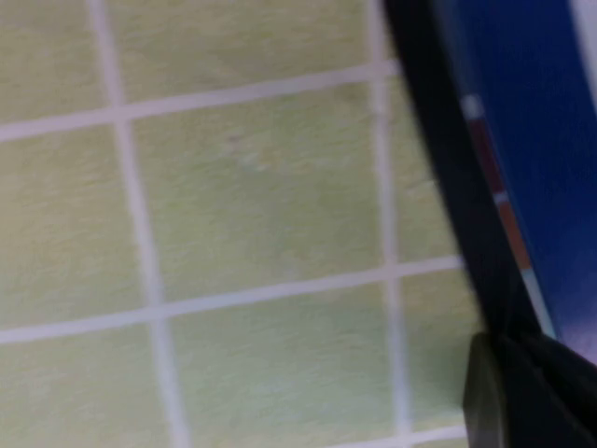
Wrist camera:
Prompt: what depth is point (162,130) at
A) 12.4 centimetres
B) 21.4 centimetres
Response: A)

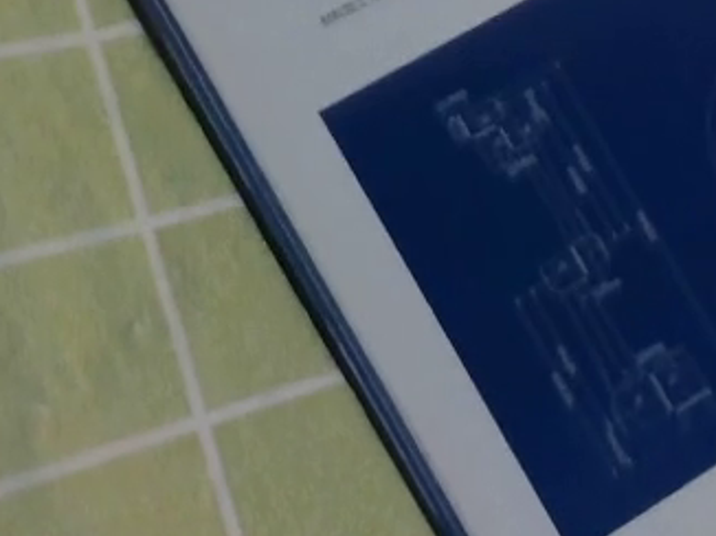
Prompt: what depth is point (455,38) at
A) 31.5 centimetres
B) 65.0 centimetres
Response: A)

